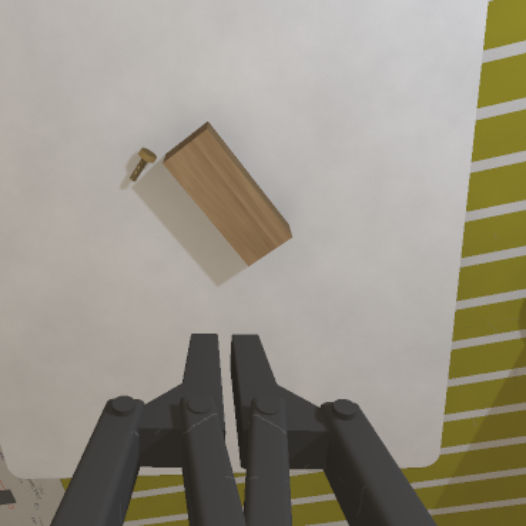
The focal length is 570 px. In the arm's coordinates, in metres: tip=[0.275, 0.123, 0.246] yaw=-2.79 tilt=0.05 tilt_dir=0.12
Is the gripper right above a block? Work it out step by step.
Block: pixel (227, 194)
Going straight down, the gripper lands at: (220, 124)
Error right in the picture ≈ 0.005 m
Error up in the picture ≈ -0.041 m
Picture right, in the arm's axes = (cos(yaw), sin(yaw)) = (cos(-2.79), sin(-2.79)) = (-0.939, -0.344)
Picture up, in the arm's axes = (-sin(yaw), cos(yaw)) = (0.344, -0.939)
Move = error right × picture right + error up × picture up = 0.005 × (-0.939, -0.344) + (-0.041) × (0.344, -0.939) = (-0.019, 0.037) m
New position = tip + move = (0.275, 0.123) + (-0.019, 0.037) = (0.256, 0.160) m
Length of the move = √((-0.019)² + 0.037²) = 0.042 m
Lined up (within 0.02 m)? 0.042 ≥ 0.02, so no
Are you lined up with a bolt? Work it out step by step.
Bolt: pixel (144, 158)
Going straight down, the gripper lands at: (220, 124)
Error right in the picture ≈ -0.049 m
Error up in the picture ≈ -0.021 m
Picture right, in the arm's axes = (cos(yaw), sin(yaw)) = (cos(-2.79), sin(-2.79)) = (-0.939, -0.344)
Picture up, in the arm's axes = (-sin(yaw), cos(yaw)) = (0.344, -0.939)
Move = error right × picture right + error up × picture up = -0.049 × (-0.939, -0.344) + (-0.021) × (0.344, -0.939) = (0.039, 0.037) m
New position = tip + move = (0.275, 0.123) + (0.039, 0.037) = (0.314, 0.160) m
Length of the move = √(0.039² + 0.037²) = 0.054 m
Lined up (within 0.02 m)? 0.054 ≥ 0.02, so no
